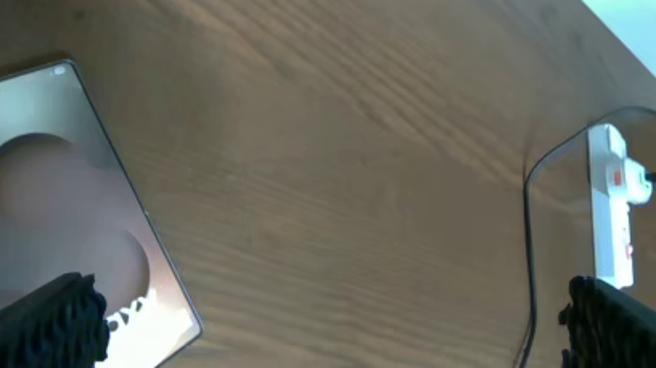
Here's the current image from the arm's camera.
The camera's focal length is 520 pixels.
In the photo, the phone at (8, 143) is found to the left of the gripper.
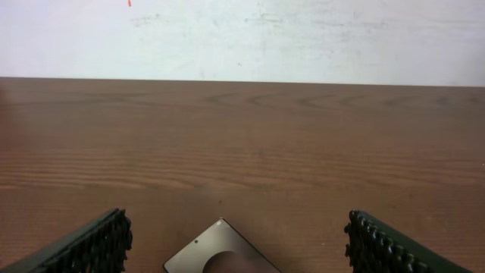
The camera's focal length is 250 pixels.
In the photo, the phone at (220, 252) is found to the left of the gripper.
